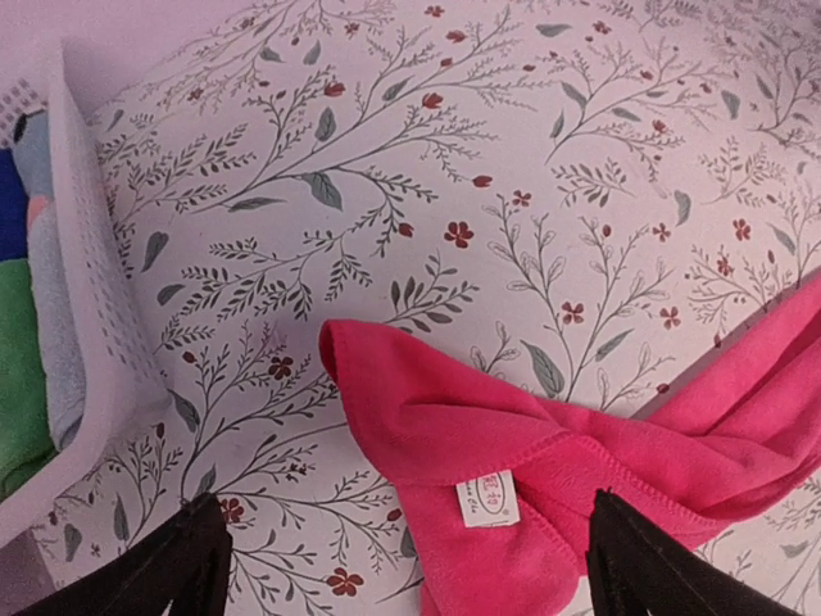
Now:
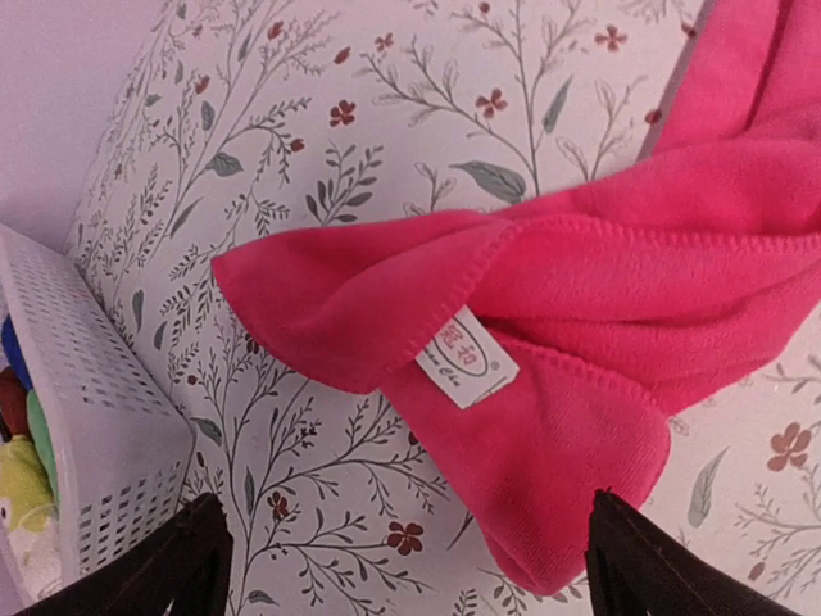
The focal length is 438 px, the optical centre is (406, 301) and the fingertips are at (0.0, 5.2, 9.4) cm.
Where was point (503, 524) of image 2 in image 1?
[449, 602]
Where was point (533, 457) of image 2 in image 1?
[490, 571]
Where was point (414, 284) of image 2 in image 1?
[488, 442]
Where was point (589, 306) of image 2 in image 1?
[576, 501]
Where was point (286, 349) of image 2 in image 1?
[370, 437]
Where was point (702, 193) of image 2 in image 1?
[668, 464]
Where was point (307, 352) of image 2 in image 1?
[383, 446]
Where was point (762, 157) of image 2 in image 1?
[712, 463]
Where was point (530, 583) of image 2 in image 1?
out of view
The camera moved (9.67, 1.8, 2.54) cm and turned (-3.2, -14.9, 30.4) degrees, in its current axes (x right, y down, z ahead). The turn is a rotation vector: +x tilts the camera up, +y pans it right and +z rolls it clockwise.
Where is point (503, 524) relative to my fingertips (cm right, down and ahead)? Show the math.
Match in image 1: (449, 602)
Lens distortion: too large to triangulate
Depth ≈ 12.8 cm
Right of the camera ≈ 3.2 cm
Down from the camera ≈ 7.3 cm
Offset = (right, down, depth) - fingertips = (3.2, 7.3, 12.8) - (0.0, 5.2, 9.4) = (3.2, 2.1, 3.4) cm
Is that point where the fingertips would close? no
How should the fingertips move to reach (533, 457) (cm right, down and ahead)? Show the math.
Match in image 1: (490, 571)
Lens distortion: too large to triangulate
Depth ≈ 13.2 cm
Right of the camera ≈ 4.1 cm
Down from the camera ≈ 5.1 cm
Offset = (right, down, depth) - fingertips = (4.1, 5.1, 13.2) - (0.0, 5.2, 9.4) = (4.1, -0.1, 3.8) cm
Is that point where the fingertips would close? no
